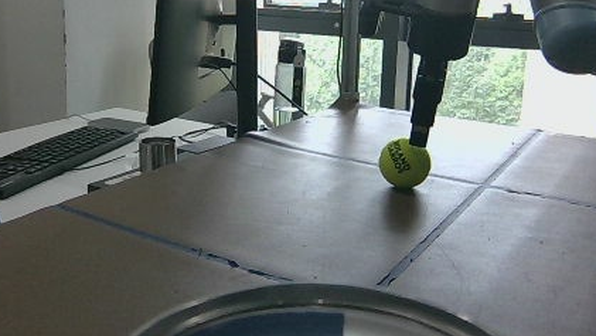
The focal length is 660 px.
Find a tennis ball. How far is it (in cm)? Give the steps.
Location: (402, 160)
Edges: (381, 152), (426, 175)
Apparent size = sqrt((426 - 381)^2 + (175 - 152)^2) = 51 px
Actual size: about 6.5 cm
Depth = focal length * actual size / apparent size = 660 * 6.5 / 51 = 84.1 cm
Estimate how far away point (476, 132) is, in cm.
121.0
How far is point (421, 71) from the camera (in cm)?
77.0
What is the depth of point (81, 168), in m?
1.299
